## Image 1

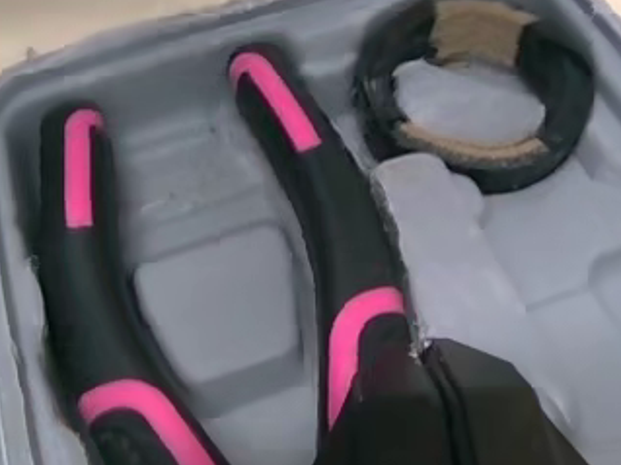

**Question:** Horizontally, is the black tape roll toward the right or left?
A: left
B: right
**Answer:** B: right

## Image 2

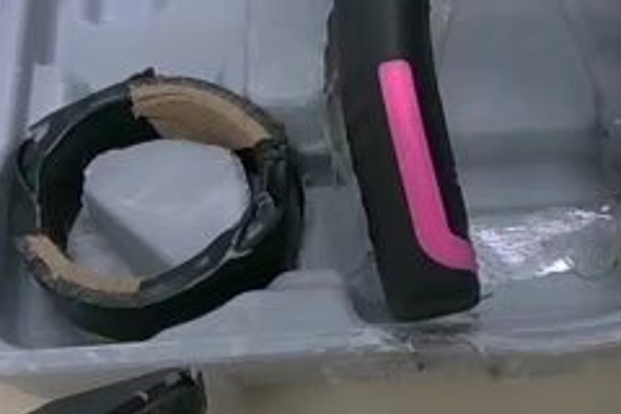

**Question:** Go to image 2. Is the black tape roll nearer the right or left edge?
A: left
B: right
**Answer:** A: left

